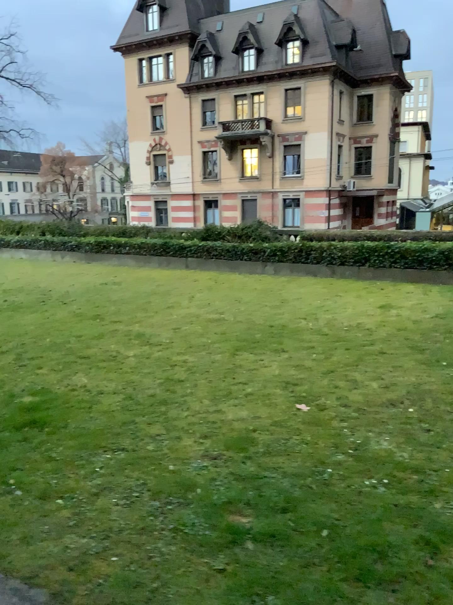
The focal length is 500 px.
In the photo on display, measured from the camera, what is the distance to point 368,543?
222 centimetres

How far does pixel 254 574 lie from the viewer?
6.80 ft

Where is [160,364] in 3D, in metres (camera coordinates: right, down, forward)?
(-0.61, 0.64, 4.70)

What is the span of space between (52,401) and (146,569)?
2.08 meters

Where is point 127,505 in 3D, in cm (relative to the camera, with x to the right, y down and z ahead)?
(-50, 107, 257)

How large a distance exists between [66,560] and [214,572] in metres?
0.65

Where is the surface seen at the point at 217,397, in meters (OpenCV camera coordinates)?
(-0.07, 0.79, 3.95)

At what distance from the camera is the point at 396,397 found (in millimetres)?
3820

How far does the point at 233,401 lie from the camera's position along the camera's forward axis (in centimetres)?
385

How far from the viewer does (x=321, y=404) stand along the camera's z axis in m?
3.74

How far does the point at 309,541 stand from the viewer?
2.25 meters

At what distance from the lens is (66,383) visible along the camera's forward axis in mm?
4262

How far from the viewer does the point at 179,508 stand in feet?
8.34

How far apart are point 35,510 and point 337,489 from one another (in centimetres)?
156

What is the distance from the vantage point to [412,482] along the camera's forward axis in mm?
2703

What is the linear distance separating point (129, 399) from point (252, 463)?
1355mm
